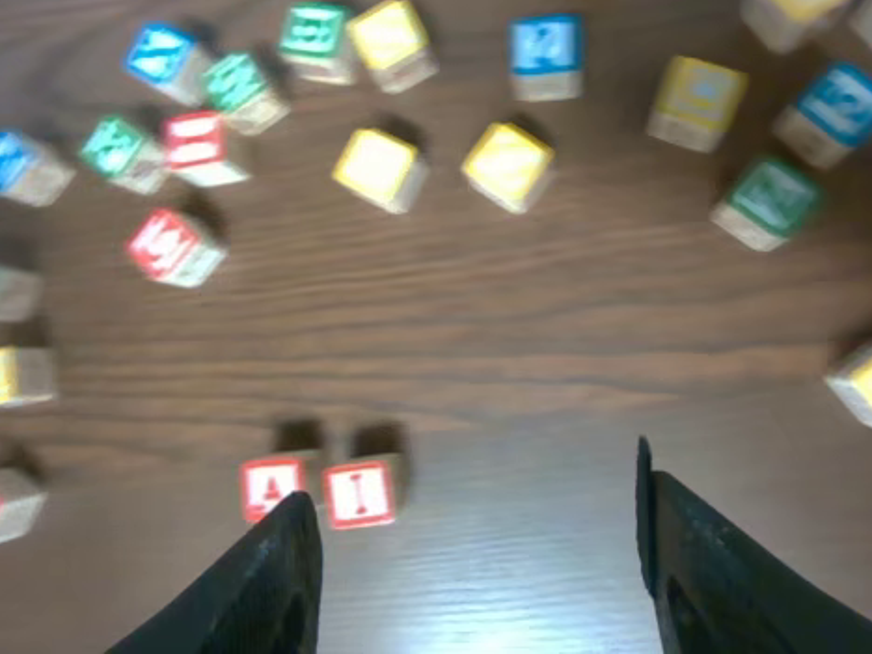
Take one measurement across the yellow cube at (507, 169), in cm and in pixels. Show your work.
True span ≈ 3.6 cm
Edge pixels: (488, 197), (531, 136)
Span in pixels = √((531 − 488)² + (197 − 136)²) = 75 px
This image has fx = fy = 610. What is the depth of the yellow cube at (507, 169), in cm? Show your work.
Depth = focal length × true span / span in pixels = 610 × 3.6 / 75 = 29.3 cm
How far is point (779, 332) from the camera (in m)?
0.297
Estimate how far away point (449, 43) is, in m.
0.341
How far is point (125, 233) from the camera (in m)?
0.366
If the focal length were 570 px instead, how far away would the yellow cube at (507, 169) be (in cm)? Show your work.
Depth = focal length × true span / span in pixels = 570 × 3.6 / 75 = 27.4 cm
